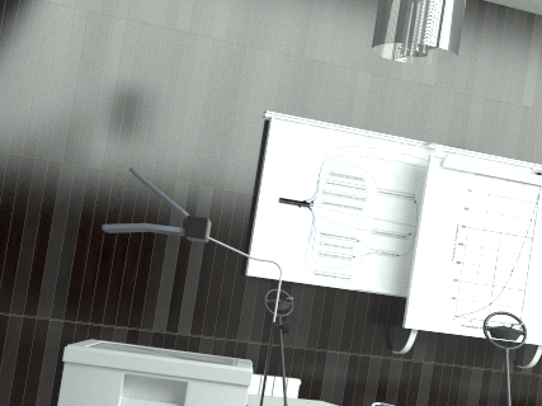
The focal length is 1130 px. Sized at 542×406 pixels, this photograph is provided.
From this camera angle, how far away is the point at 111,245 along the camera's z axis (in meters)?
6.37

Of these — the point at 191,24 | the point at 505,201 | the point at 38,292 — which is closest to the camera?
the point at 38,292

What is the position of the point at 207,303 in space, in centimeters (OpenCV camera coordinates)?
(-38, 60, 661)

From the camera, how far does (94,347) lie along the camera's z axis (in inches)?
132

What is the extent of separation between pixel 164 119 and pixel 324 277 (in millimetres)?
1377

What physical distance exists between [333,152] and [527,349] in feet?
6.37

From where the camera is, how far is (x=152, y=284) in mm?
6470

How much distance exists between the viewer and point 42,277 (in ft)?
20.3

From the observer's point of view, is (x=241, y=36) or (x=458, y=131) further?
(x=458, y=131)

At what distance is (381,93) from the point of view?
7.15 meters

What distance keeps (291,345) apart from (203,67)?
1.75 metres

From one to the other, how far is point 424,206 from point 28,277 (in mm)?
2458

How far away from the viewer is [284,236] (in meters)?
6.79

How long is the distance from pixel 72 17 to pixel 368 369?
9.21 ft

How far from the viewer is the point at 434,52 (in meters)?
5.00

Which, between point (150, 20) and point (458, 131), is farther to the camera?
point (458, 131)

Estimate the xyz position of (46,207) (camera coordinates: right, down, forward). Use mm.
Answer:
(-1253, 24, 6219)

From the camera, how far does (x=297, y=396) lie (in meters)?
6.85

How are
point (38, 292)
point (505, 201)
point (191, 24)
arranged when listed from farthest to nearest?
1. point (505, 201)
2. point (191, 24)
3. point (38, 292)

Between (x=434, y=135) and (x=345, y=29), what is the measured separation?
2.94ft

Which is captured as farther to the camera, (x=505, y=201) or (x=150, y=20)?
(x=505, y=201)

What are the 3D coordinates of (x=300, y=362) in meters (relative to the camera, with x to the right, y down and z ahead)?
(0.18, 0.97, 6.86)

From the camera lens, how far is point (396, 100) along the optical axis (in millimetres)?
7199
